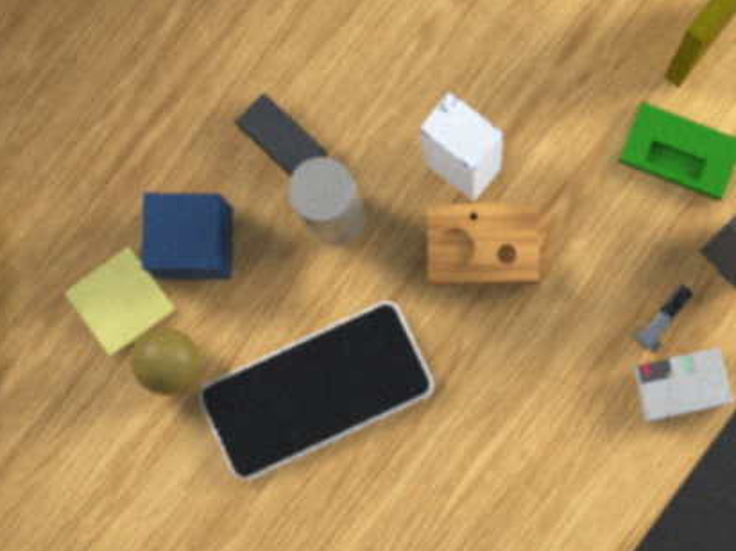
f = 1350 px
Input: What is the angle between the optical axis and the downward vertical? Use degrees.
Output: 10
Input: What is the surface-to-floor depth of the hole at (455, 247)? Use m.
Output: 0.004
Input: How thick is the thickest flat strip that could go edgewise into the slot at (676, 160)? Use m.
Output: 0.015
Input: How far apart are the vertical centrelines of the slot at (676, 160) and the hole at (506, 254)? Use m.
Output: 0.127
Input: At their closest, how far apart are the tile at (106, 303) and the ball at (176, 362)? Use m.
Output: 0.011
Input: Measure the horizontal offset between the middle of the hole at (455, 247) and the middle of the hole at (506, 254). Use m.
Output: 0.034
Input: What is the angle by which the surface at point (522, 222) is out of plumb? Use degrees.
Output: 90
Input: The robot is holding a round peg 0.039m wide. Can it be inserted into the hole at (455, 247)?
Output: nope
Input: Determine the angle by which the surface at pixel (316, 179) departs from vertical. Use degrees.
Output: 90
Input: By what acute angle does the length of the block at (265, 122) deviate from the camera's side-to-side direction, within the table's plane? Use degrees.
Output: 44
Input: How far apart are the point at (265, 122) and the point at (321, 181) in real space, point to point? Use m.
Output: 0.097
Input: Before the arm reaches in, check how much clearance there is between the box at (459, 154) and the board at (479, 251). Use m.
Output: 0.004
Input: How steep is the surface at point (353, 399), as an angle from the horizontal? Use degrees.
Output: 0
